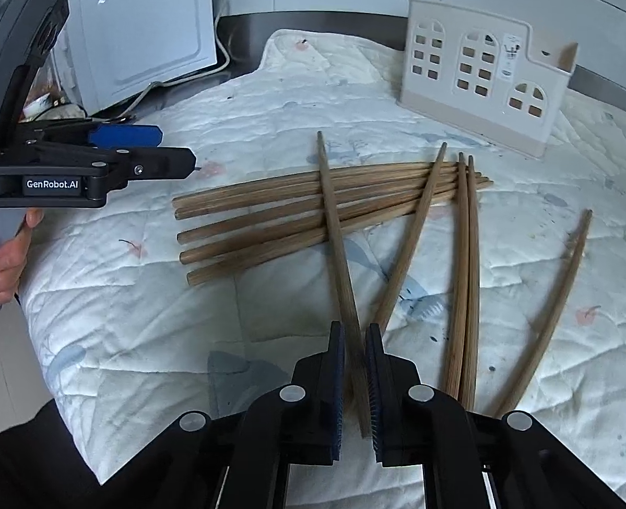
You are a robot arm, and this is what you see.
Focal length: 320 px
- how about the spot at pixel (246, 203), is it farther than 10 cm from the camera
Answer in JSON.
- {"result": true}
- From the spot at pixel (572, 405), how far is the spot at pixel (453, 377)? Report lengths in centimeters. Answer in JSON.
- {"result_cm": 7}
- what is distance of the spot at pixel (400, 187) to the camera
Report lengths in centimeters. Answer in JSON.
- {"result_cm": 22}
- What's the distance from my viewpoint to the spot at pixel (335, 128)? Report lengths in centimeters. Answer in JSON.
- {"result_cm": 31}
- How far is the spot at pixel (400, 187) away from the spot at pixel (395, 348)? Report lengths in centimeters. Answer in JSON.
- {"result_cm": 13}
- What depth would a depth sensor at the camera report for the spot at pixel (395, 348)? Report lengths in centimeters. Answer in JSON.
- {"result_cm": 14}
